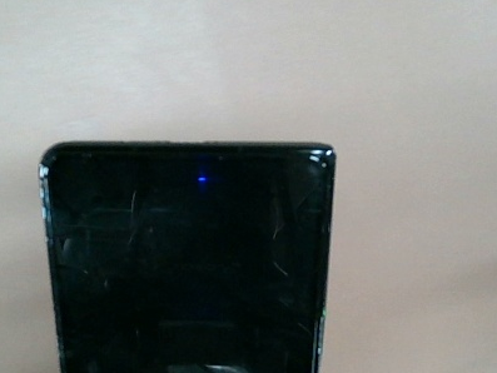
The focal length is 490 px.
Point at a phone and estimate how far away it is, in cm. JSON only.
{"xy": [188, 248], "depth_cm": 11.9}
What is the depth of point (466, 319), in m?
0.401
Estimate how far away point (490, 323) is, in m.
0.407
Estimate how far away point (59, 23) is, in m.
0.277
